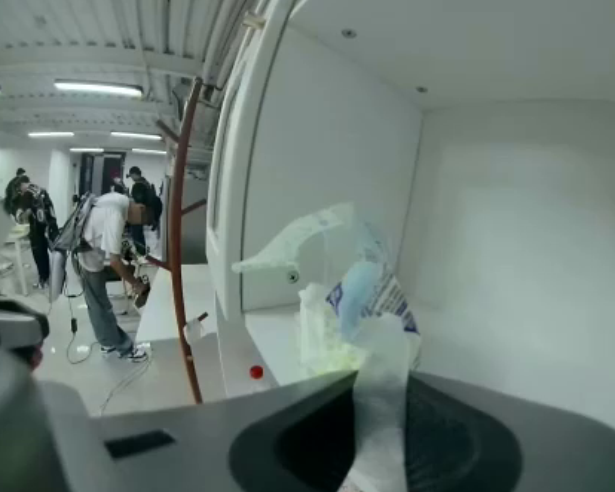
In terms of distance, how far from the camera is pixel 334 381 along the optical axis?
0.302 feet

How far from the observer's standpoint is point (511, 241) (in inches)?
7.27

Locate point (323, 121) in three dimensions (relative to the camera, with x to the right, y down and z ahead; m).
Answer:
(0.011, -0.135, 0.230)

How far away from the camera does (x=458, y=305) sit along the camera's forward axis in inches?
9.64

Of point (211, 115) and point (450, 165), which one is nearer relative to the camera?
point (450, 165)

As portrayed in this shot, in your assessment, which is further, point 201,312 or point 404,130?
point 201,312

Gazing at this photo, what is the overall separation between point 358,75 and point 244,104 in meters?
0.138

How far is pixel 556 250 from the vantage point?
13.9 centimetres

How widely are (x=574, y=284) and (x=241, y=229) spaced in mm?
346

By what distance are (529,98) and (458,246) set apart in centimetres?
21.3

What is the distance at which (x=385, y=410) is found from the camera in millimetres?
86

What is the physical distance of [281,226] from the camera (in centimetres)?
23.9

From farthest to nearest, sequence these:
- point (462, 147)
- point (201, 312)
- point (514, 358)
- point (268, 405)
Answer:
point (201, 312) → point (462, 147) → point (514, 358) → point (268, 405)

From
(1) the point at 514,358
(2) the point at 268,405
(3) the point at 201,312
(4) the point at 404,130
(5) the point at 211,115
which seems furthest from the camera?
(5) the point at 211,115

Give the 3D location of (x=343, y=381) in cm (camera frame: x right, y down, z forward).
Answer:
(1.4, 6.2, 9.3)

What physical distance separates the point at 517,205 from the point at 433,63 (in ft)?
0.627

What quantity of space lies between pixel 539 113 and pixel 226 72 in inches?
98.02

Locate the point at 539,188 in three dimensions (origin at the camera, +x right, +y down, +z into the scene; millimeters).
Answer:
(244, -71, 155)

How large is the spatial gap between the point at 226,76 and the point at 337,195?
2.463 metres

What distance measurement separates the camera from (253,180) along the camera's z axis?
21.8 cm

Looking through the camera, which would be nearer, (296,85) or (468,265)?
(296,85)

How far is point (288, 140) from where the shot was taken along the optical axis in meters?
0.222

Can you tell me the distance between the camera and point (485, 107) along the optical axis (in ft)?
0.676
